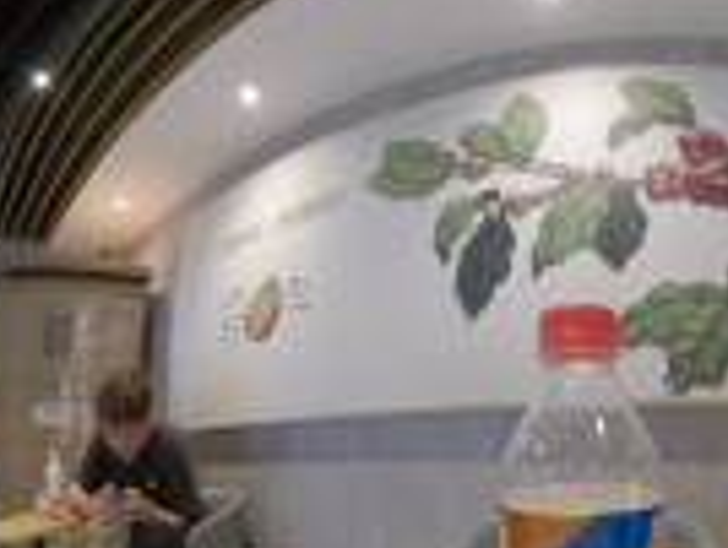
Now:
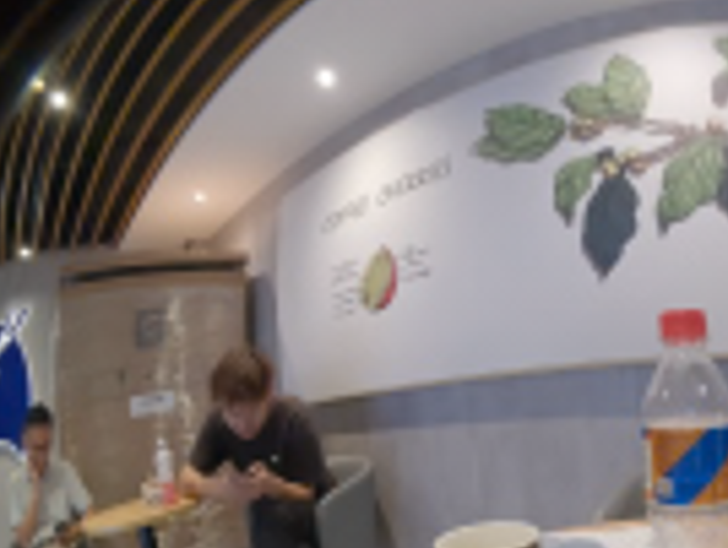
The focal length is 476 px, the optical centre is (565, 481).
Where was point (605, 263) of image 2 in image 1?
[475, 305]
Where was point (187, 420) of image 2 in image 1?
[81, 435]
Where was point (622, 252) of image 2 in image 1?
[492, 295]
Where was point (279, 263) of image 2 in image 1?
[179, 283]
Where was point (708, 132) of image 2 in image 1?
[596, 176]
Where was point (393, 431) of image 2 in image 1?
[264, 466]
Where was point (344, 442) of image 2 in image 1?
[219, 472]
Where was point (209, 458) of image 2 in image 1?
[92, 477]
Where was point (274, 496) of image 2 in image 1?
[147, 522]
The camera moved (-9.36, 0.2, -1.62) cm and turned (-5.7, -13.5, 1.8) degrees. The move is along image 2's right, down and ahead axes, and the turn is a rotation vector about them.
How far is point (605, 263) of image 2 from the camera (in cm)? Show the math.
In image 1: (475, 305)
Lens distortion: too large to triangulate
Depth by eye ≈ 132.0 cm
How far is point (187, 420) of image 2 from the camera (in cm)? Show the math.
In image 1: (81, 435)
Lens distortion: too large to triangulate
Depth by eye ≈ 186.7 cm
